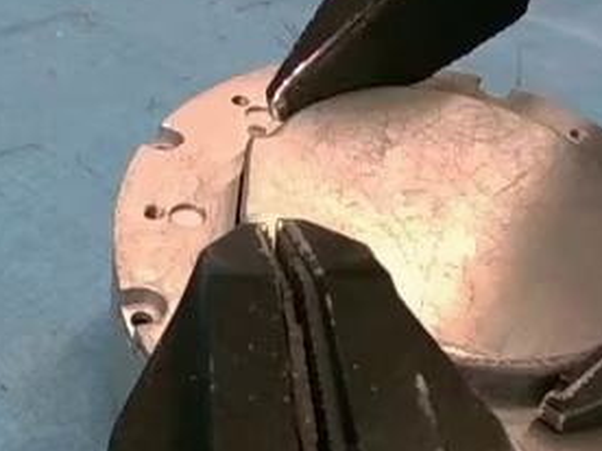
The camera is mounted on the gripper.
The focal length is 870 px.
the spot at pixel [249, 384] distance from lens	0.068 m
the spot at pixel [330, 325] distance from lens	0.078 m
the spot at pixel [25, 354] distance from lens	0.145 m
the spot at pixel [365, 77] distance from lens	0.145 m
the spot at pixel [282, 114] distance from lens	0.141 m
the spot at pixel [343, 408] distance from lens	0.070 m
